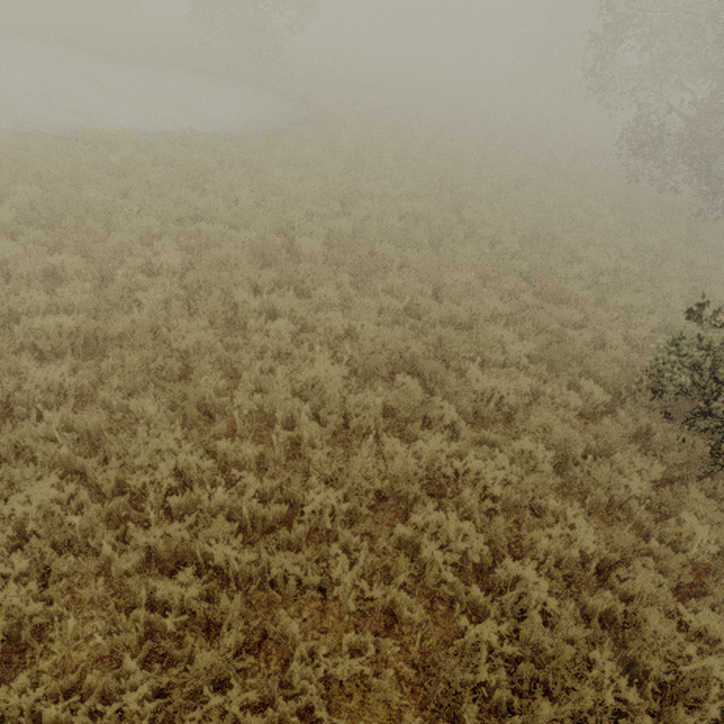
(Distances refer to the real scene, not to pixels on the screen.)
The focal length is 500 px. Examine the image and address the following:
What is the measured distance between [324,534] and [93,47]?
31.8 meters

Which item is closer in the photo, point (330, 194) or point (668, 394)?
point (668, 394)

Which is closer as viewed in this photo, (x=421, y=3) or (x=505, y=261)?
(x=505, y=261)

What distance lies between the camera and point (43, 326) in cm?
699

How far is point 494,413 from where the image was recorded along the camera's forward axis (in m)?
7.92

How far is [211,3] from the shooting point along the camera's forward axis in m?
28.5

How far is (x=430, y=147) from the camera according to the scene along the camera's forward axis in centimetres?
2235

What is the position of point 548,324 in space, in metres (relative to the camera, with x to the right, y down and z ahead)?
(3.92, -0.79, 10.48)

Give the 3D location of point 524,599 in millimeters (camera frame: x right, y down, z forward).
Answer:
(1676, 2441, 5154)

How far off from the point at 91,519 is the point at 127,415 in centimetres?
181

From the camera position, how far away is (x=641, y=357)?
373 inches

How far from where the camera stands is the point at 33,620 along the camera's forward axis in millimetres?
4244

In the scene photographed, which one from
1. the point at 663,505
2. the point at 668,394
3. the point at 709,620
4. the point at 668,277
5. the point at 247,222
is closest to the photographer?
the point at 709,620

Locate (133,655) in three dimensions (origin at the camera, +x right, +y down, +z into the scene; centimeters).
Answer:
(-198, 255, 439)

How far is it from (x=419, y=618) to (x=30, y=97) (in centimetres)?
2115

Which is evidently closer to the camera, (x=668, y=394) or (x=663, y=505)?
(x=663, y=505)

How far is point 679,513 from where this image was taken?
6.49 m

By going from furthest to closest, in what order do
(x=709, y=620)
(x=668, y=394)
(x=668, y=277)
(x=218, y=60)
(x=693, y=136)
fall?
(x=218, y=60), (x=693, y=136), (x=668, y=277), (x=668, y=394), (x=709, y=620)

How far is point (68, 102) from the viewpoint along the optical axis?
18.0 m
